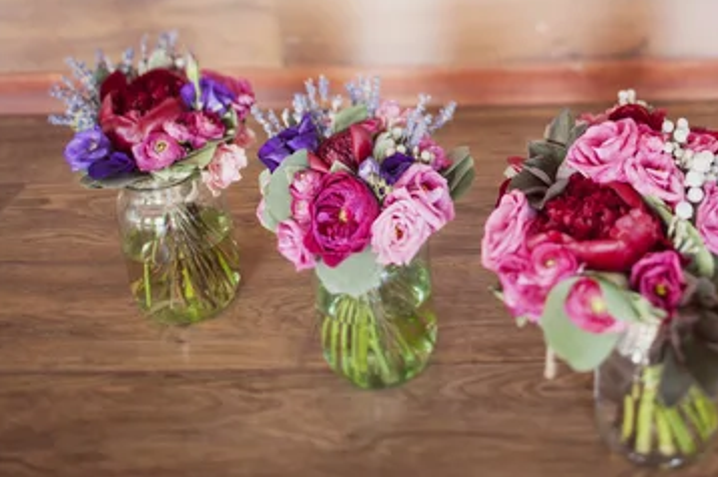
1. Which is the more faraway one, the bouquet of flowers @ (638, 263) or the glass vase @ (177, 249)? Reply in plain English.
Probably the glass vase.
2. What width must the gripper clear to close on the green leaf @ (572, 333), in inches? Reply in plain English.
About 2.2 inches across.
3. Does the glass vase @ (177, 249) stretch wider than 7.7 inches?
No
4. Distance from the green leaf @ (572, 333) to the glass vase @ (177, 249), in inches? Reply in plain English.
approx 15.8 inches
